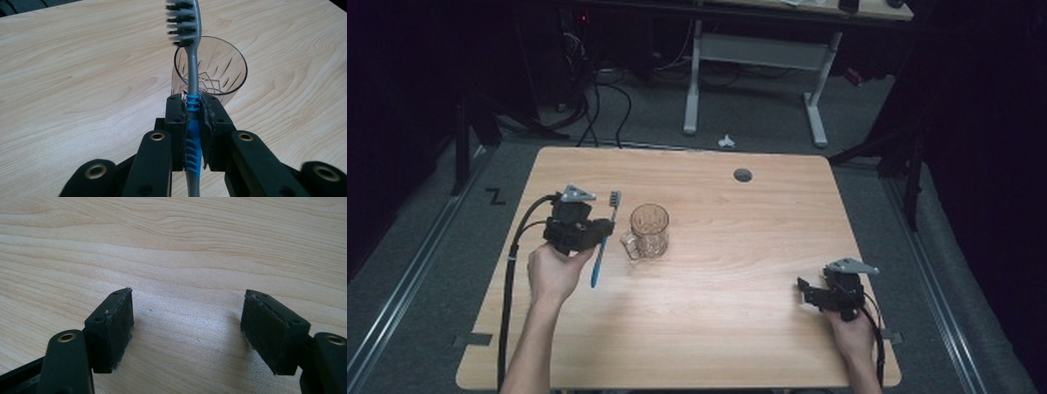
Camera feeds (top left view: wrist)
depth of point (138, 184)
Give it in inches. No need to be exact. Approx. 2 inches
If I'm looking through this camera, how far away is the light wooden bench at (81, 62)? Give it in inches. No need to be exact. Approx. 11 inches
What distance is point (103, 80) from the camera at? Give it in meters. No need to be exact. Approx. 0.28 meters
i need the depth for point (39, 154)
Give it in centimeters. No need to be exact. Approx. 22 centimeters
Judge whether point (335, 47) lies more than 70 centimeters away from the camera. No
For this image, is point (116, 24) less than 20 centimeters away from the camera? No
